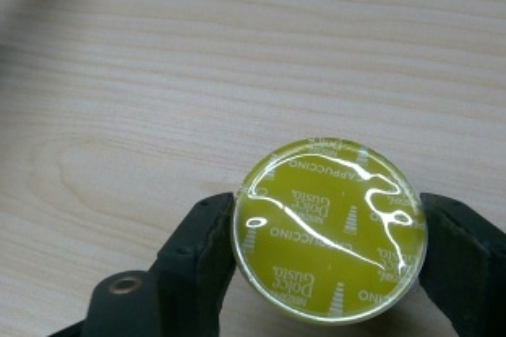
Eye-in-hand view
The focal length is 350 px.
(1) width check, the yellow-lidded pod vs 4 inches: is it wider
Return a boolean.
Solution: false
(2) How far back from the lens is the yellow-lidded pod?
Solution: 3.2 inches
